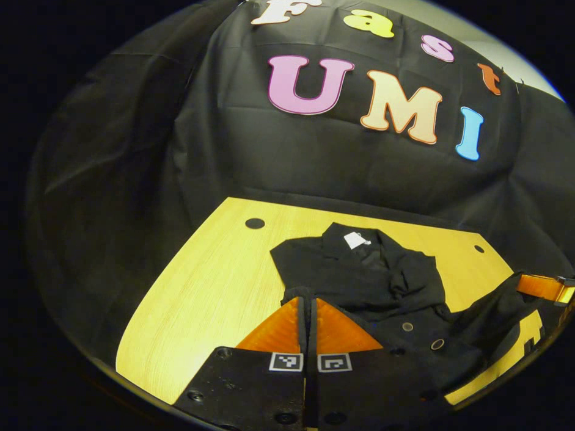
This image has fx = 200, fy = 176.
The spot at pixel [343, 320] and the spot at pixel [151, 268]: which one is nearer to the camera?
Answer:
spot at pixel [343, 320]
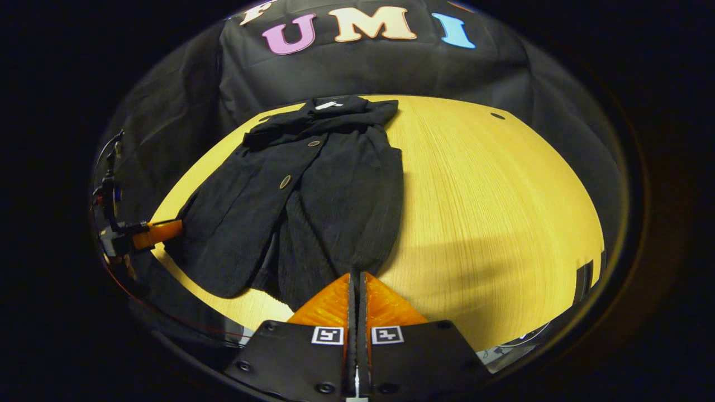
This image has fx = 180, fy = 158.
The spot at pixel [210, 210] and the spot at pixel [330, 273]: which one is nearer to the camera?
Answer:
spot at pixel [330, 273]
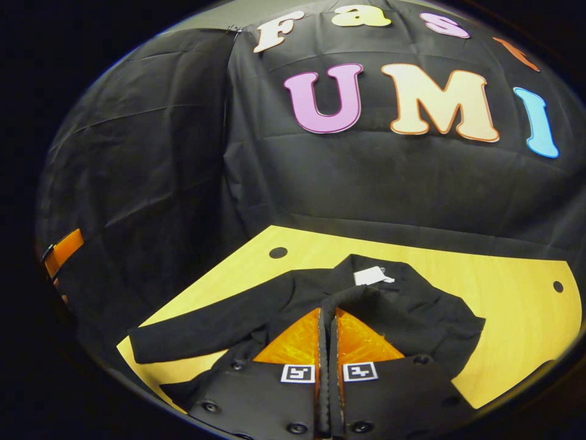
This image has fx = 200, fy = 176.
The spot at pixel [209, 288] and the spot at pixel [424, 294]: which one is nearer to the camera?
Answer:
spot at pixel [424, 294]
